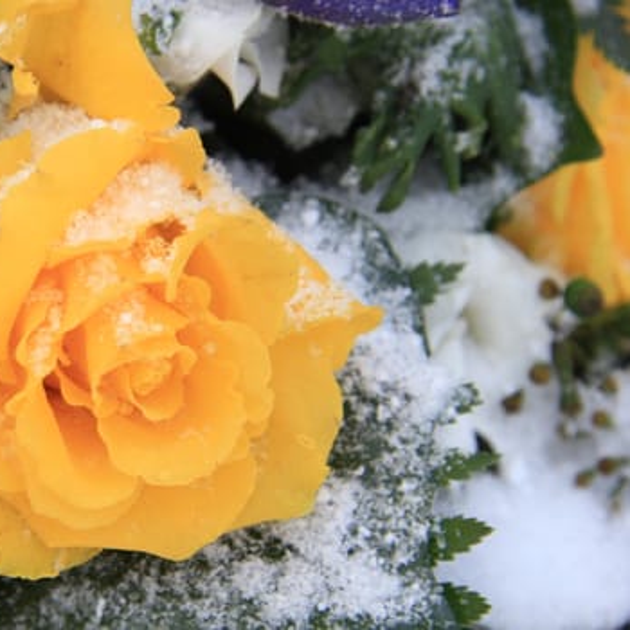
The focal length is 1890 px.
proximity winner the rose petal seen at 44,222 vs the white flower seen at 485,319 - The rose petal
